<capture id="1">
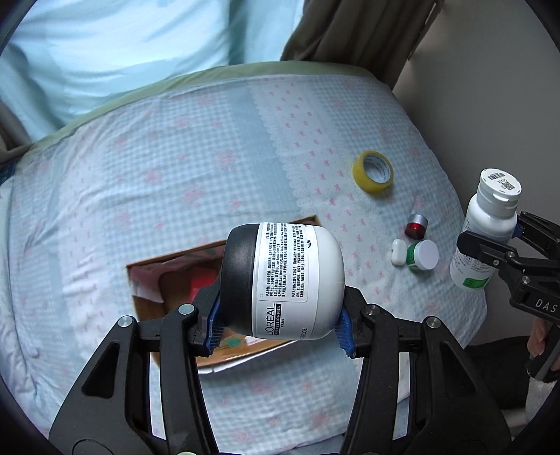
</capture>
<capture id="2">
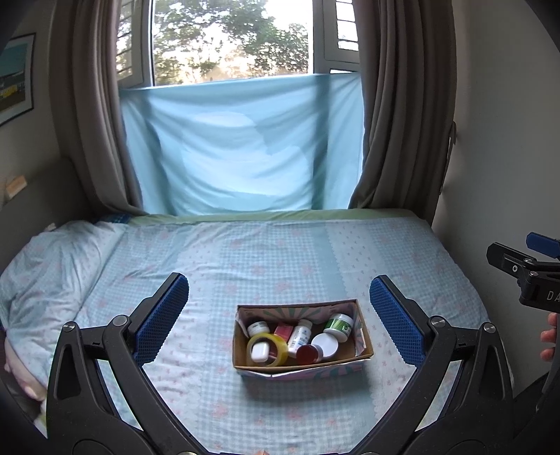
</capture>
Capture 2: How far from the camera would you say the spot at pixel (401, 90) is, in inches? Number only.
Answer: 26.1
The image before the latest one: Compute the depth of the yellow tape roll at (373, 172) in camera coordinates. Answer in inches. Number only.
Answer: 19.4
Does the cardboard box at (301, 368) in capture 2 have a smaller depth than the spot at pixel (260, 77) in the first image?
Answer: yes
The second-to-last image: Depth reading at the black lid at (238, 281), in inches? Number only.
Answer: 2.8
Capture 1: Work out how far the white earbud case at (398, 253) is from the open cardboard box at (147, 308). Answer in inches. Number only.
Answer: 19.7
